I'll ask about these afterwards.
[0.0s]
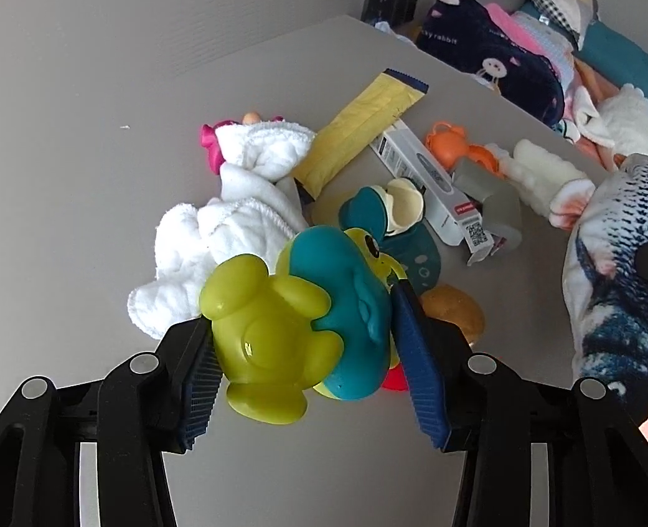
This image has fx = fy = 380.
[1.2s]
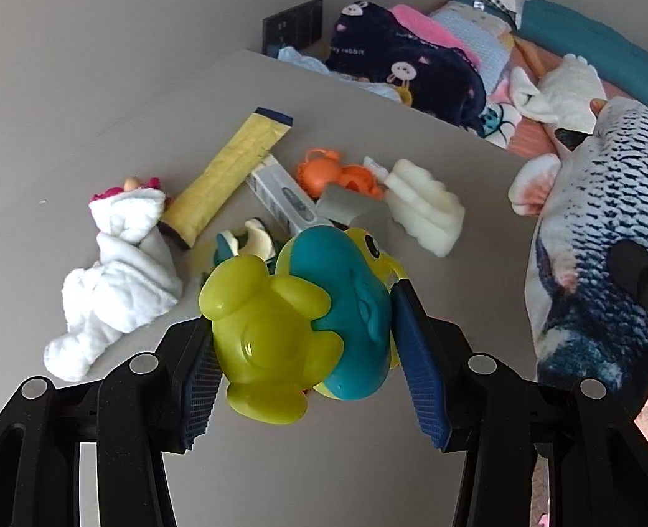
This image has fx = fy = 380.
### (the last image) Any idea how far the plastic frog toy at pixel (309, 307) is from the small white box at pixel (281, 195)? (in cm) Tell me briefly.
22 centimeters

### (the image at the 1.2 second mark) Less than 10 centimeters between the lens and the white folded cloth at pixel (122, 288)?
no

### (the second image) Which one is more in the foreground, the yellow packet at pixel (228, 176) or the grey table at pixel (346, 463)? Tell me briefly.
Pretty sure it's the grey table.

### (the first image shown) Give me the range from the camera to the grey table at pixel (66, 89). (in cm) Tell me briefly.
The depth is 25 centimeters.

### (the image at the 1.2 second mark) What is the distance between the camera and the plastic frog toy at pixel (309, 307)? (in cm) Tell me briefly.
It's roughly 10 centimeters from the lens.

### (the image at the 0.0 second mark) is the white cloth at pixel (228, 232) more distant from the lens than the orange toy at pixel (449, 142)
no

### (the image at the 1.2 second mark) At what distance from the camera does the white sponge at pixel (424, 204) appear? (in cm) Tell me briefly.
About 30 centimeters.

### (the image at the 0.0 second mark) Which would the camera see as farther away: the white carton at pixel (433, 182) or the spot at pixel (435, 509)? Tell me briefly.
The farther one is the white carton at pixel (433, 182).

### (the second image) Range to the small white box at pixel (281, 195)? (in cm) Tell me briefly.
It's roughly 31 centimeters from the lens.

